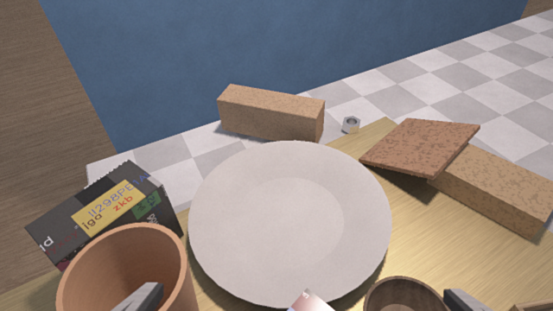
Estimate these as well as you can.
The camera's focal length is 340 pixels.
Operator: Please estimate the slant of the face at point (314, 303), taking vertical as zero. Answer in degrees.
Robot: 90°.
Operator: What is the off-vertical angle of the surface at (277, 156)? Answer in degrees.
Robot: 65°.
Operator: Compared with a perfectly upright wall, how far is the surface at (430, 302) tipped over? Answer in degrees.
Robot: 22°.
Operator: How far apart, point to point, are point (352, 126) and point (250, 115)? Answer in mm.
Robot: 118 mm.
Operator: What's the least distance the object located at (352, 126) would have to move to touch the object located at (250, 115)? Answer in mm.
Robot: 22 mm.
